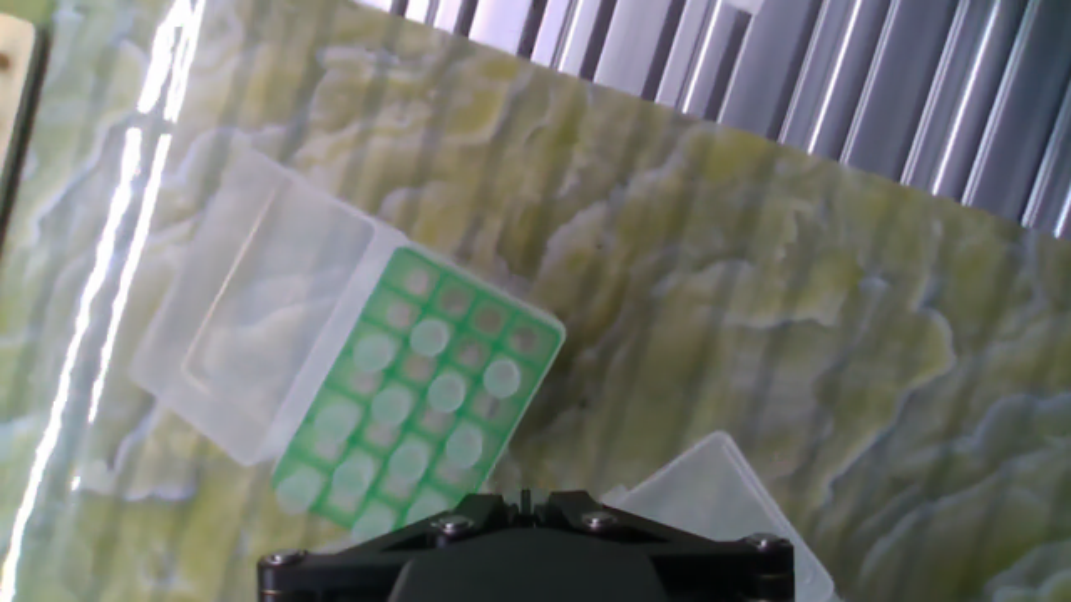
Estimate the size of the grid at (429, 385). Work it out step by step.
Actual size ≈ 12.1 cm
Endpoints: (351, 529), (484, 286)
Apparent size = √((484 - 351)² + (529 - 286)²) = 277 px
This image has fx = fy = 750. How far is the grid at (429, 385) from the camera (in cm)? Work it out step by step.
Depth = focal length × actual size / apparent size = 750 × 12.1 / 277 = 32.8 cm
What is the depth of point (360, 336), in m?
0.327
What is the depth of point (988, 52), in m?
0.458
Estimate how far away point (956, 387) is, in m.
0.465
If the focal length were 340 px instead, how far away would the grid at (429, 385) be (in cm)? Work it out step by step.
Depth = focal length × actual size / apparent size = 340 × 12.1 / 277 = 14.9 cm
